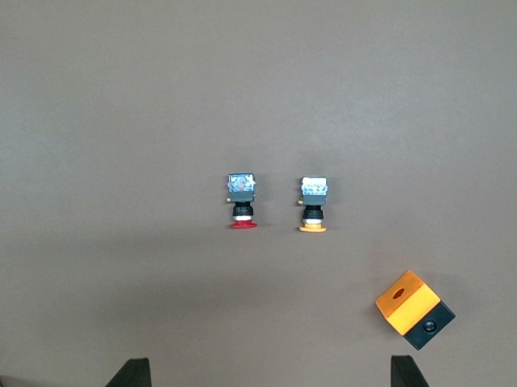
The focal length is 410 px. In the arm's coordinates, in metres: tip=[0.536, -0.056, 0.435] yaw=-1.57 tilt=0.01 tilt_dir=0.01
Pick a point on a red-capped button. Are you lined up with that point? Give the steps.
Red-capped button: at (242, 201)
Where the gripper would land: (287, 225)
Gap right in the image ≈ -0.063 m
Gap up in the image ≈ 0.038 m
Image right, in the arm's axes = (cos(yaw), sin(yaw)) = (cos(-1.57), sin(-1.57)) = (0.001, -1.000)
Image up, in the arm's axes = (-sin(yaw), cos(yaw)) = (1.000, 0.001)
Move = gap right × image right + gap up × image up = -0.063 × (0.001, -1.000) + 0.038 × (1.000, 0.001) = (0.038, 0.063) m
New position = tip + move = (0.536, -0.056) + (0.038, 0.063) = (0.574, 0.007) m
Distance to move = √(0.038² + 0.063²) = 0.074 m
Lined up (within 0.02 m)? 0.074 ≥ 0.02, so no
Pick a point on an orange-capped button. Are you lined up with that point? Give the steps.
Orange-capped button: at (312, 204)
Where the gripper would land: (287, 225)
Gap right in the image ≈ 0.035 m
Gap up in the image ≈ 0.033 m
Image right, in the arm's axes = (cos(yaw), sin(yaw)) = (cos(-1.57), sin(-1.57)) = (0.001, -1.000)
Image up, in the arm's axes = (-sin(yaw), cos(yaw)) = (1.000, 0.001)
Move = gap right × image right + gap up × image up = 0.035 × (0.001, -1.000) + 0.033 × (1.000, 0.001) = (0.033, -0.035) m
New position = tip + move = (0.536, -0.056) + (0.033, -0.035) = (0.569, -0.091) m
Distance to move = √(0.033² + (-0.035)²) = 0.048 m
Lined up (within 0.02 m)? 0.048 ≥ 0.02, so no
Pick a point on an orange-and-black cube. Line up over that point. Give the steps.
Orange-and-black cube: at (414, 309)
Where the gripper would land: (287, 225)
Gap right in the image ≈ 0.167 m
Gap up in the image ≈ -0.106 m
Image right, in the arm's axes = (cos(yaw), sin(yaw)) = (cos(-1.57), sin(-1.57)) = (0.001, -1.000)
Image up, in the arm's axes = (-sin(yaw), cos(yaw)) = (1.000, 0.001)
Move = gap right × image right + gap up × image up = 0.167 × (0.001, -1.000) + (-0.106) × (1.000, 0.001) = (-0.106, -0.167) m
New position = tip + move = (0.536, -0.056) + (-0.106, -0.167) = (0.430, -0.223) m
Distance to move = √((-0.106)² + (-0.167)²) = 0.198 m
Lined up already (within 0.02 m)? 0.198 ≥ 0.02, so no
